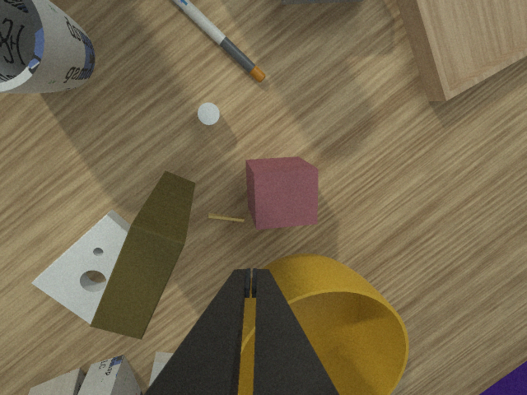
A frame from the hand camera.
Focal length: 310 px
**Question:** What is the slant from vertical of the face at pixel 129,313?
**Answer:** 90°

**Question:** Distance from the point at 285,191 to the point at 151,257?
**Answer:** 10 cm

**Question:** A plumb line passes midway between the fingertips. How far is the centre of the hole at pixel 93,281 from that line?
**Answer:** 14 cm

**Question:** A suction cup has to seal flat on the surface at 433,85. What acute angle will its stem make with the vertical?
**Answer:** 90°

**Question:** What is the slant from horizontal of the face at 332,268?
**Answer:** 86°

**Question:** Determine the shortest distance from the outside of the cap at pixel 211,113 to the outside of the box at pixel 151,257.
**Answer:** 5 cm

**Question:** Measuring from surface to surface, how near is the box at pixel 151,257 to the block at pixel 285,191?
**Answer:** 4 cm

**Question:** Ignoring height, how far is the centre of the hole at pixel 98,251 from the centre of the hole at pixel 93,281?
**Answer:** 3 cm

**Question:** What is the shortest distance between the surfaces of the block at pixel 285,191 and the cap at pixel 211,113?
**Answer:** 4 cm

